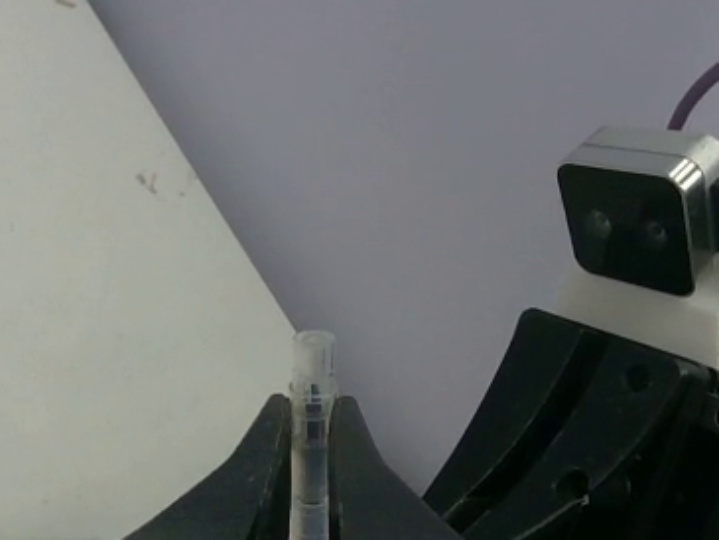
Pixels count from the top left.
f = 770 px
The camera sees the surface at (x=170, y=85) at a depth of 88.0 centimeters.
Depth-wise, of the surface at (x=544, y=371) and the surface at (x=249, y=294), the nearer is the surface at (x=544, y=371).
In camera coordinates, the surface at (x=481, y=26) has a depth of 75.5 centimeters.
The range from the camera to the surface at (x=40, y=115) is 64.9 centimeters.
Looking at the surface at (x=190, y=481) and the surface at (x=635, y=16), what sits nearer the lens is the surface at (x=190, y=481).
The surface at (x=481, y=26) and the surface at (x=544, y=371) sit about 60.3 centimeters from each other.
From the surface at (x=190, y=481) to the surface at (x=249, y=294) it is 26.1 centimeters.
